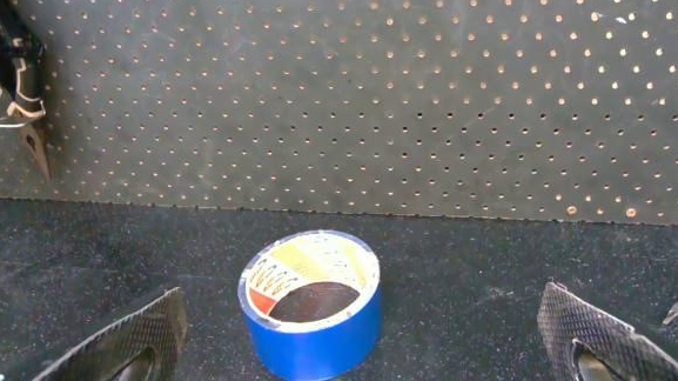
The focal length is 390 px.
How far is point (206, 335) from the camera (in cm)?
27.3
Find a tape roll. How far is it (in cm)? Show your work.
Location: (314, 343)
Endpoints: (242, 309), (379, 301)
Span in the image = √((379 - 242)² + (309 - 301)²) = 137 px
True span ≈ 8.7 cm
Depth = focal length · true span / span in the image = 390 · 8.7 / 137 = 24.8 cm
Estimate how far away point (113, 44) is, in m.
0.348
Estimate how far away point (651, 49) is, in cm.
29.2
